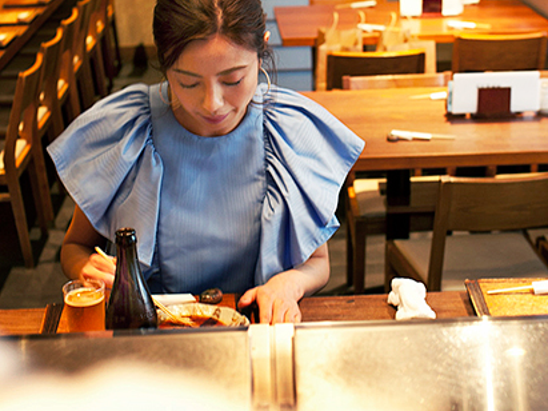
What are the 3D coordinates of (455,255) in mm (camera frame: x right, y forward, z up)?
(607, 2962, -167)

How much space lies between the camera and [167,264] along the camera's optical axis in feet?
5.76

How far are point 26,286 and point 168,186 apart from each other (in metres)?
2.21

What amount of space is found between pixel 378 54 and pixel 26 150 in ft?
5.50

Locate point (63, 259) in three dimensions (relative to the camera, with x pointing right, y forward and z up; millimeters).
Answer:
(-443, 1860, -113)

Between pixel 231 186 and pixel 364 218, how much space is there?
5.42 feet

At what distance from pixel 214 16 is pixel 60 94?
359 cm

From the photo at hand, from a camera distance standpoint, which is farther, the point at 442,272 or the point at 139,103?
the point at 442,272

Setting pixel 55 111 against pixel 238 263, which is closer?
pixel 238 263

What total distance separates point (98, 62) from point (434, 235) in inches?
170

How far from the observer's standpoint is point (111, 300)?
4.56 feet

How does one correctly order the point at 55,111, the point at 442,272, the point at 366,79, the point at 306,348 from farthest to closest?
1. the point at 55,111
2. the point at 366,79
3. the point at 442,272
4. the point at 306,348

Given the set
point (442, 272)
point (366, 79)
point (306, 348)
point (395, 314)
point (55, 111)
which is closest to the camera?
point (306, 348)

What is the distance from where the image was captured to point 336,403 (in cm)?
67

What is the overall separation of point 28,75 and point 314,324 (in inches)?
128

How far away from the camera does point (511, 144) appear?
3.03 meters

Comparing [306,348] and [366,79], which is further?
[366,79]

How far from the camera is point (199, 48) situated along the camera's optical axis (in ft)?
5.02

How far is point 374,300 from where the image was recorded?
5.52 ft

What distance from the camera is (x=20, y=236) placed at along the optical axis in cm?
392

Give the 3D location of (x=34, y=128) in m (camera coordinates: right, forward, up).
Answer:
(-1.13, 4.13, 0.36)

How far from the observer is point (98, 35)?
6402mm

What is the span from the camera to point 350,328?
0.73 m
